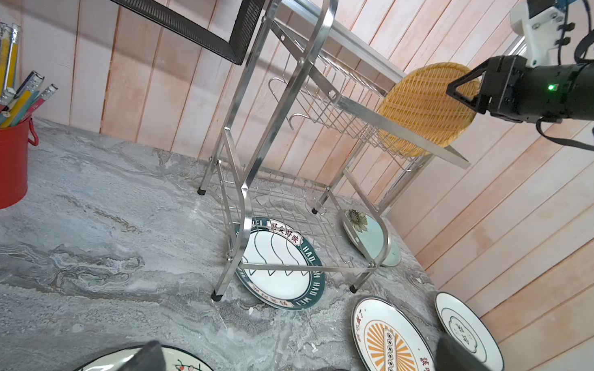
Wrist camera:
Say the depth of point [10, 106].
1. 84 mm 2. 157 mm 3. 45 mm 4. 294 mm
4
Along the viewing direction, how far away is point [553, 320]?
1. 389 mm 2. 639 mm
2
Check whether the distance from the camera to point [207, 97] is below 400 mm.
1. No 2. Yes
1
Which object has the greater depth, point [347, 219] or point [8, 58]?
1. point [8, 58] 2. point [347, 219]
2
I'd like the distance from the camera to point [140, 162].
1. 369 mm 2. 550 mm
2
